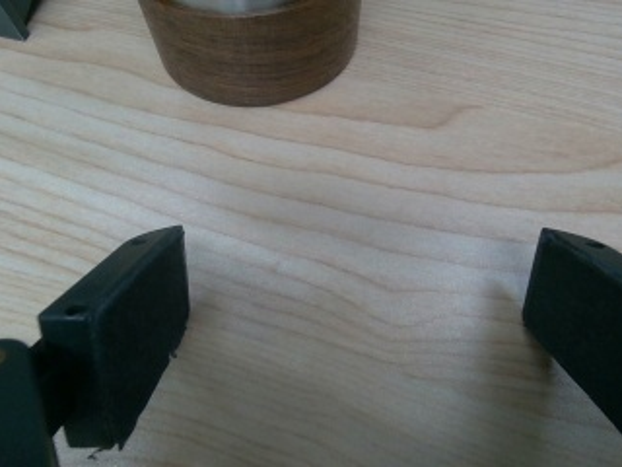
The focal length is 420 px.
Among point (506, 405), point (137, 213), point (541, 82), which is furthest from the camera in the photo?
point (541, 82)

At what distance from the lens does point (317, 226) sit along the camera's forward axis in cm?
11.3

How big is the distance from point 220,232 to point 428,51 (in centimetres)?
9.5

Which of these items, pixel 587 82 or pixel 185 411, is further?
pixel 587 82

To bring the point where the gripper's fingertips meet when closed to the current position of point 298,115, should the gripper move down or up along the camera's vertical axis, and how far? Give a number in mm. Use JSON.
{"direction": "up", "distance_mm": 43}

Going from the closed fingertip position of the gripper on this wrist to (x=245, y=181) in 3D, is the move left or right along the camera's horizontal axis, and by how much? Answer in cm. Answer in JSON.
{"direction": "left", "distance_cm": 2.8}

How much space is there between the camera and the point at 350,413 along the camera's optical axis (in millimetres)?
92

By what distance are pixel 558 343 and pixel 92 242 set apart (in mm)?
112

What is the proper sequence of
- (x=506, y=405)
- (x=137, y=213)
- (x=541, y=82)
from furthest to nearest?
1. (x=541, y=82)
2. (x=137, y=213)
3. (x=506, y=405)

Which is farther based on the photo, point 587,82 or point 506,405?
point 587,82

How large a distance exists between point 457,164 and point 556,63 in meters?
0.06

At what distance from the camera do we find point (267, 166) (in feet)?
0.40

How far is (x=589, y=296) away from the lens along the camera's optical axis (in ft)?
0.23

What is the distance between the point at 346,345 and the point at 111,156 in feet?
0.29

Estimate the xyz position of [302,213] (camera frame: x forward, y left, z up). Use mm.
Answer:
(115, 2, 6)

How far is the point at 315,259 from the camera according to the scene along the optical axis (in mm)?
109

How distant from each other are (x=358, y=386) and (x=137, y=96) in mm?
111

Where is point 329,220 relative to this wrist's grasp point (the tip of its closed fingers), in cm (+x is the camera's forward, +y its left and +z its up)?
(0.2, 0.5, 1.0)

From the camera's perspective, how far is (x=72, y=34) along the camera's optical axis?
15.1cm

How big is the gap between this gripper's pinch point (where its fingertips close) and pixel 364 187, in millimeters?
21

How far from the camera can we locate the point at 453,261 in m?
0.11

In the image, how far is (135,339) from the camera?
68mm

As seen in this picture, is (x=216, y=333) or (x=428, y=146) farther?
(x=428, y=146)

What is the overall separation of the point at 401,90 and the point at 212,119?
61 mm

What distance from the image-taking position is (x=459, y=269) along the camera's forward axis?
0.11 m

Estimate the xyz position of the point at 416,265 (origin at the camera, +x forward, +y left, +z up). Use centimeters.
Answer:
(10.8, -2.7, -0.8)

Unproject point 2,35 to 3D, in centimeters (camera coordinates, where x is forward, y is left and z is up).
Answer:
(15.0, 11.0, 7.0)
